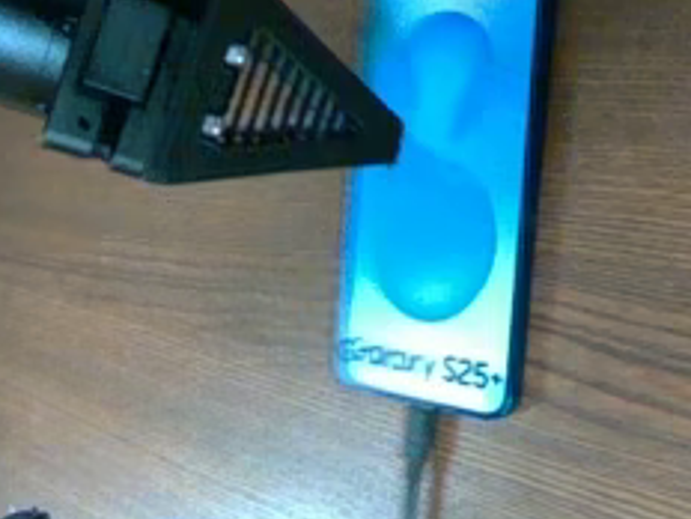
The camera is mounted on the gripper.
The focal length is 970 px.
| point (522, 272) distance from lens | 30.1 cm |
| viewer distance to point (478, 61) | 31.0 cm |
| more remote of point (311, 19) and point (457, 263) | Point (311, 19) |
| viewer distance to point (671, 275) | 26.9 cm |
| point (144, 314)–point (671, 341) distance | 26.6 cm |
